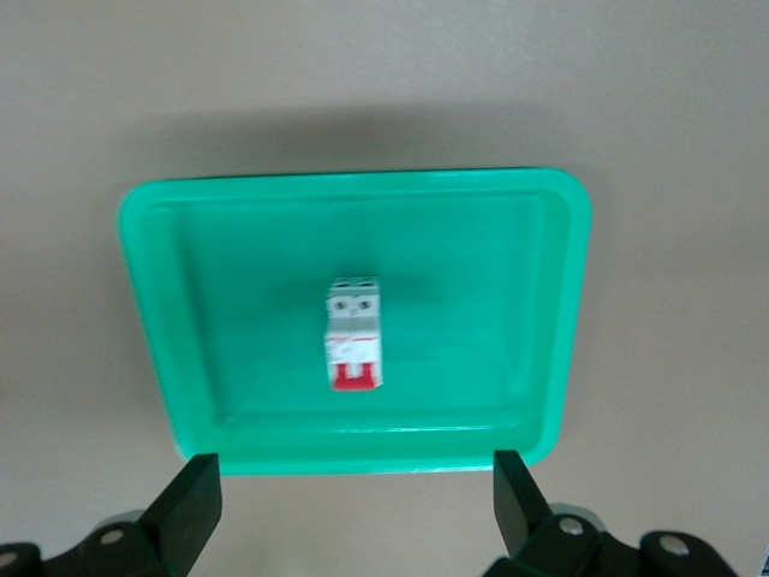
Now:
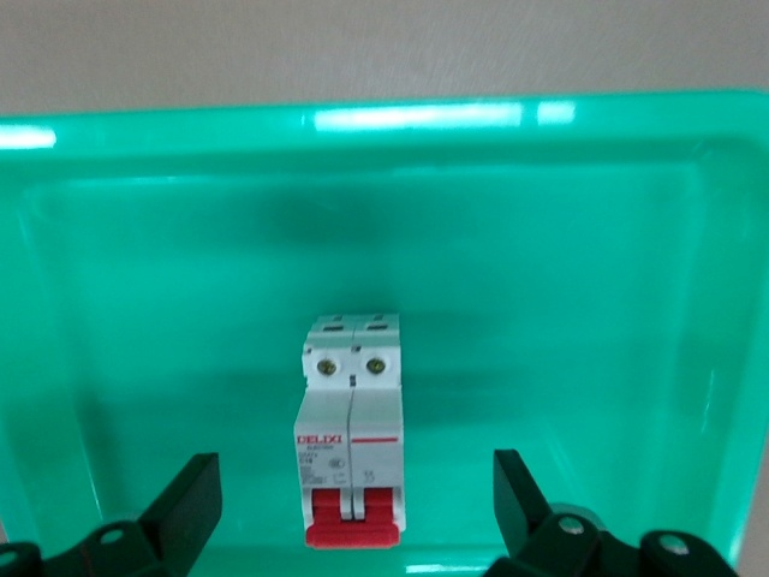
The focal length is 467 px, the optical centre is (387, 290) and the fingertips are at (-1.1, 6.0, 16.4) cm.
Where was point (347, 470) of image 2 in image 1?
[351, 354]
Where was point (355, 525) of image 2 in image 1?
[354, 380]
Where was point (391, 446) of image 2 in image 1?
[373, 342]
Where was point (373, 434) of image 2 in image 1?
[364, 336]
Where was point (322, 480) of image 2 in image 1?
[338, 359]
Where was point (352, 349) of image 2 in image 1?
[353, 296]
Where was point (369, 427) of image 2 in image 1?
[362, 333]
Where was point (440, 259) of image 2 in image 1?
[401, 247]
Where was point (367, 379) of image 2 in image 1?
[360, 311]
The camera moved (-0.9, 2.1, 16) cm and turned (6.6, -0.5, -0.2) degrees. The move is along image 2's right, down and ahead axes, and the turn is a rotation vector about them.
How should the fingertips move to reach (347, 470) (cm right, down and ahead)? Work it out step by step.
Match in image 1: (351, 354)
Lens distortion: small
With the camera's turn undone = (351, 354) rotated by (-6.6, 0.5, 0.2) degrees = (354, 410)
Shift in y = 410 - 470 = -60 px
Pixels from centre = 410 - 290 = 120 px
Depth = (focal length · move down - pixels from centre · move ahead) / shift = (467 · 2.1 - 120 · 16) / (-60) = (980.7 - 1920) / (-60) = -939.3 / (-60) = 15.7 cm
Right of the camera = (x - centre x) · depth / focal length = (347 - 387) · 15.7 / 467 = -1.3 cm
Down from the camera = (y - centre y) · depth / focal length = (470 - 290) · 15.7 / 467 = 6.1 cm
From the fingertips = (right, down, depth) - fingertips = (-1.3, 6.1, 15.7) - (-1.1, 6.0, 16.4) = (-0.2, 0.1, -0.7) cm
Would the fingertips close on that exact spot? yes
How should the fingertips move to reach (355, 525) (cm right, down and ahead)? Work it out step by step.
Match in image 1: (354, 380)
Lens distortion: small
With the camera's turn undone = (354, 380) rotated by (-6.6, 0.5, 0.2) degrees = (357, 437)
Shift in y = 437 - 525 = -88 px
Pixels from centre = 437 - 290 = 147 px
Depth = (focal length · move down - pixels from centre · move ahead) / shift = (467 · 2.1 - 147 · 16) / (-88) = (980.7 - 2352) / (-88) = -1371.3 / (-88) = 15.6 cm
Right of the camera = (x - centre x) · depth / focal length = (355 - 387) · 15.6 / 467 = -1.1 cm
Down from the camera = (y - centre y) · depth / focal length = (525 - 290) · 15.6 / 467 = 7.9 cm
From the fingertips = (right, down, depth) - fingertips = (-1.1, 7.9, 15.6) - (-1.1, 6.0, 16.4) = (0.0, 1.9, -0.8) cm
Would the fingertips close on that exact spot? no
